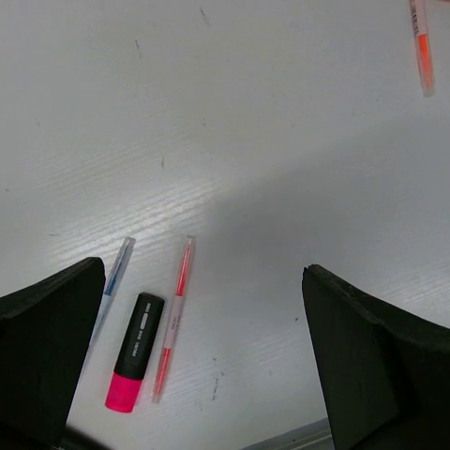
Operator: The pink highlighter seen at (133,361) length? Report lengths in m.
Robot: 0.106 m
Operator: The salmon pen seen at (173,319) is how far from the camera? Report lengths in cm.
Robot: 32.8 cm
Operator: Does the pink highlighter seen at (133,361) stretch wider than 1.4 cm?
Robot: yes
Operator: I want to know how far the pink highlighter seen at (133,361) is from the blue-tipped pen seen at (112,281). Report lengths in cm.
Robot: 7.2 cm
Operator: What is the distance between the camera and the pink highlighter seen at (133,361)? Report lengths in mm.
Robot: 319 mm
